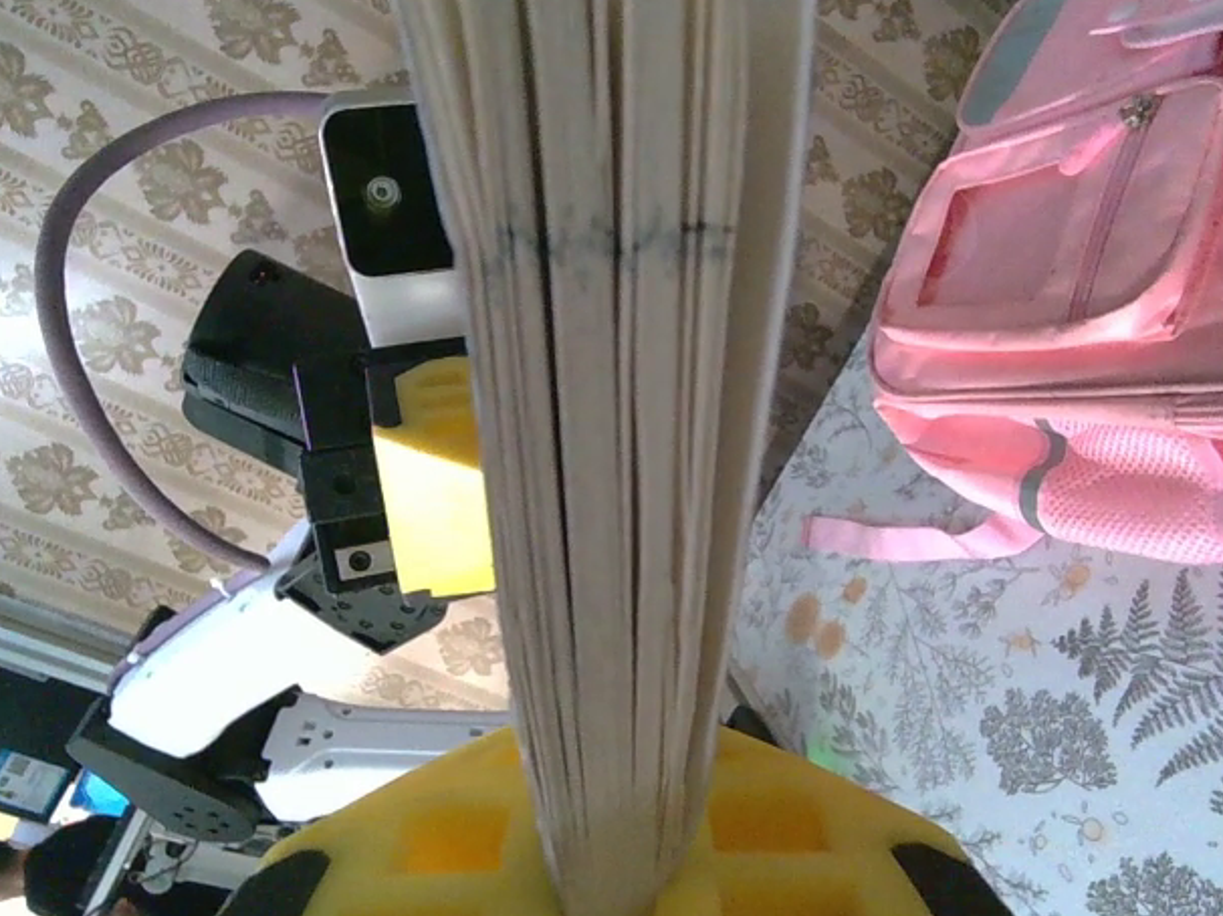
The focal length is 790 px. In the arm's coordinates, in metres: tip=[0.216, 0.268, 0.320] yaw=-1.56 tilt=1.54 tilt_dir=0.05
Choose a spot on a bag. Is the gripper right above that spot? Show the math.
Bag: pixel (1076, 273)
Spot straight below the gripper: right of the image
Error right in the image ≈ 0.095 m (measured parallel to the ground, though from here the point appears left of the landing spot)
Error up in the image ≈ 0.253 m
Image right, in the arm's axes = (cos(yaw), sin(yaw)) = (cos(-1.56), sin(-1.56)) = (0.011, -1.000)
Image up, in the arm's axes = (-sin(yaw), cos(yaw)) = (1.000, 0.011)
Move = error right * image right + error up * image up = 0.095 * (0.011, -1.000) + 0.253 * (1.000, 0.011) = (0.254, -0.092) m
New position = tip + move = (0.216, 0.268) + (0.254, -0.092) = (0.470, 0.176) m
Distance to move = sqrt(0.254^2 + (-0.092)^2) = 0.270 m
Lined up (within 0.02 m)? 0.270 >= 0.02, so no
